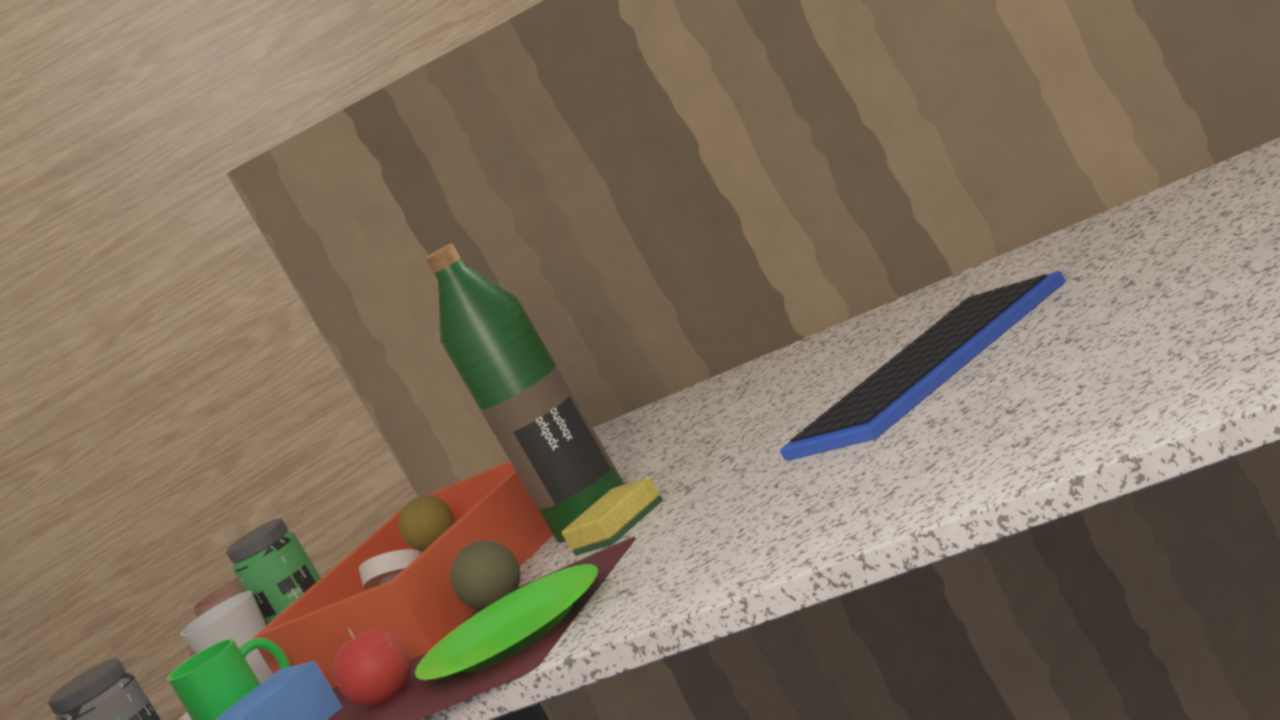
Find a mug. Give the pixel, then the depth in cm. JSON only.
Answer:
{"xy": [219, 677], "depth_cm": 258.0}

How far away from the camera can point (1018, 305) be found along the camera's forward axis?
2569 mm

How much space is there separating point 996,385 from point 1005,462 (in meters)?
0.247

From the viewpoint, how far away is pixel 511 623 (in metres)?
2.499

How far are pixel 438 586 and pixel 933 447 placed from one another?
555 mm

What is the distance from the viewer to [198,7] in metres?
4.945

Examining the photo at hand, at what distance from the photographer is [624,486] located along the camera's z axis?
2.672 metres

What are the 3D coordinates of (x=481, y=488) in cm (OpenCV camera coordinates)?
(-16.5, 13.4, 285.5)

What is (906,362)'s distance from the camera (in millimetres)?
2577

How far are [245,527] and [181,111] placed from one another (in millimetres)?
759

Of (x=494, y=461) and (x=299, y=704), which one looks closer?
(x=299, y=704)

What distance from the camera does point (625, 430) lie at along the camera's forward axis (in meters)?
3.088

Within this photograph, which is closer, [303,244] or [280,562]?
[280,562]

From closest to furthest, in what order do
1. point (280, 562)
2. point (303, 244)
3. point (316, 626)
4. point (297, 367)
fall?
point (316, 626) → point (280, 562) → point (303, 244) → point (297, 367)

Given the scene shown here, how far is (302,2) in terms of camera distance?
500.5 centimetres

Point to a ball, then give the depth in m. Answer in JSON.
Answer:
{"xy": [425, 521], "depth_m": 2.757}

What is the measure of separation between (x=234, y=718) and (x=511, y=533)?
360 millimetres

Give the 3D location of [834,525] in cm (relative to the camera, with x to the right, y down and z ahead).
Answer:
(15.9, 13.5, 224.5)

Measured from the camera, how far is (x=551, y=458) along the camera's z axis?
2689mm
